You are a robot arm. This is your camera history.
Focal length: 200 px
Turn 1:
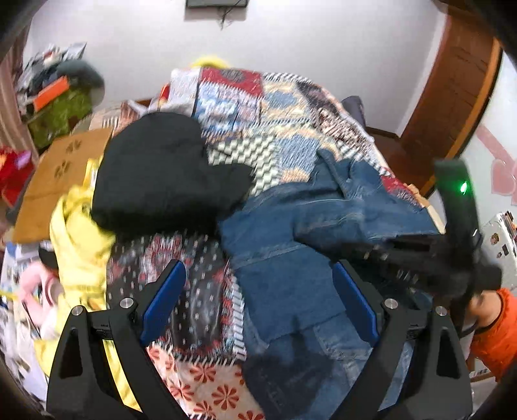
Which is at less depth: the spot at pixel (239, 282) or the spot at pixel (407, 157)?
spot at pixel (239, 282)

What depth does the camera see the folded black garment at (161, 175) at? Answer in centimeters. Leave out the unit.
25.8

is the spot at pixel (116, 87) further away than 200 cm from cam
No

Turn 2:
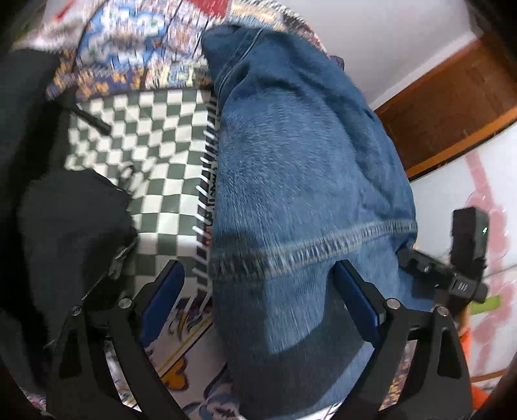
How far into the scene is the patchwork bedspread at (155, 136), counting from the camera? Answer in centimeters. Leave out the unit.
15.0

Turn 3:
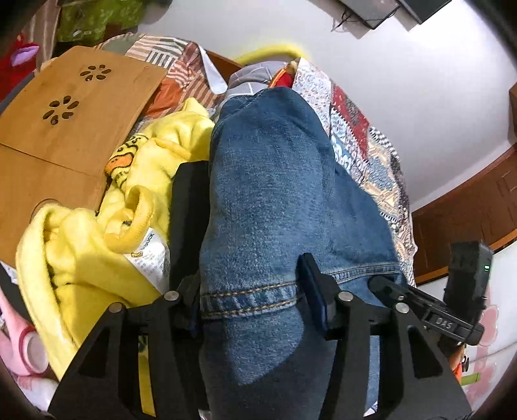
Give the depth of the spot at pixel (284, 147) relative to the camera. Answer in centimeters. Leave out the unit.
11.1

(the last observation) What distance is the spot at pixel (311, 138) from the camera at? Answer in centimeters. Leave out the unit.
12.6

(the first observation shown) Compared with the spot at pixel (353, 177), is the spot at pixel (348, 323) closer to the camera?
Yes

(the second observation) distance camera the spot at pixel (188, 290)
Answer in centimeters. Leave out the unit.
11.2

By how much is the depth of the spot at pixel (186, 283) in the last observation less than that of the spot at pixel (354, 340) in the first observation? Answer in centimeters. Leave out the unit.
8.1

